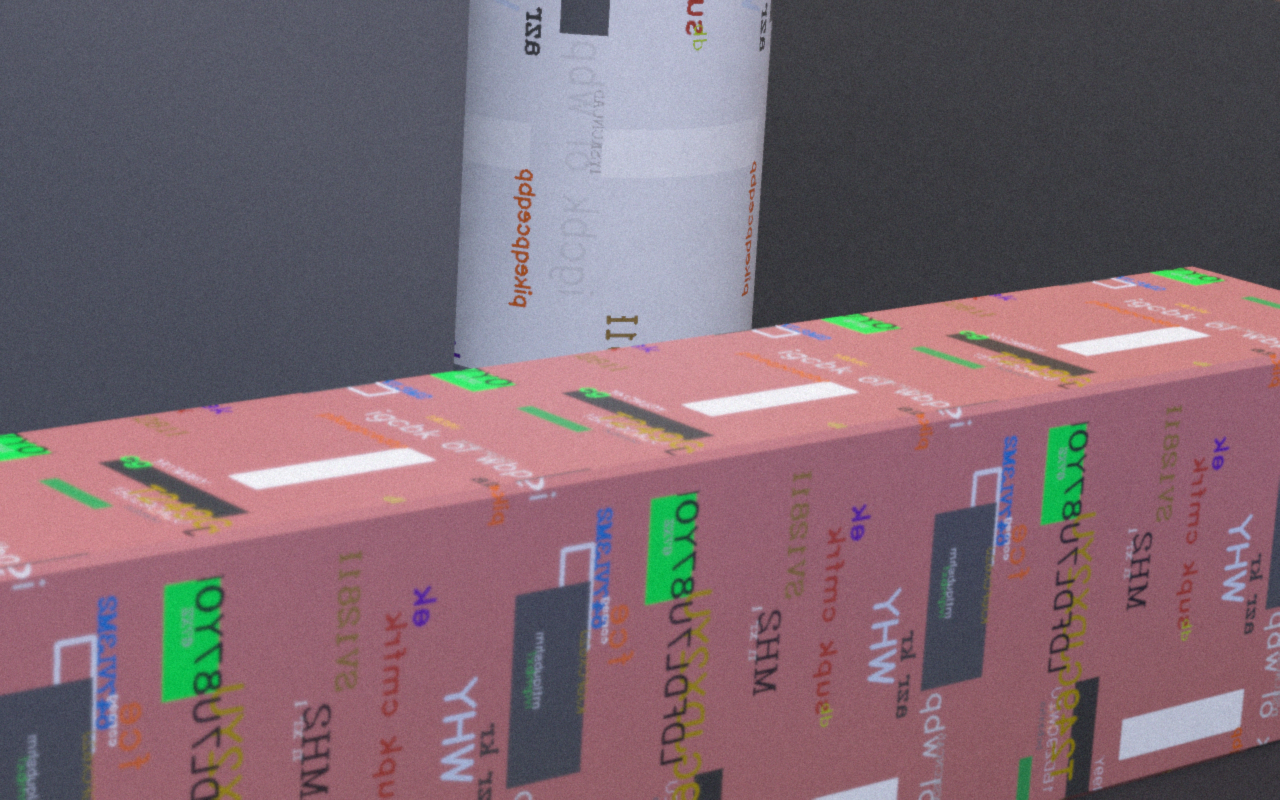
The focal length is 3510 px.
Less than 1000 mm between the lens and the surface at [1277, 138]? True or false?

true

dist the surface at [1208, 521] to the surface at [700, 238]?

The real-world distance between the surface at [1208, 521] and the surface at [700, 238] is approximately 153 mm.

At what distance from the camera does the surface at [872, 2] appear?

The distance between the lens and the surface at [872, 2] is 950 mm.

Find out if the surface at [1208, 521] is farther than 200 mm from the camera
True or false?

true

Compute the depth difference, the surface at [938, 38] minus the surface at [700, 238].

From the camera, the surface at [938, 38] is more distant than the surface at [700, 238] by 375 mm.

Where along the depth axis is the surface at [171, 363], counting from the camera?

The distance between the lens and the surface at [171, 363] is 472 mm.

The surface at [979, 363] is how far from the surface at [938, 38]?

As the crow flies, the surface at [938, 38] to the surface at [979, 363] is 532 mm.

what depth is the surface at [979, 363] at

Measured from the camera, the surface at [979, 363] is 371 mm away.

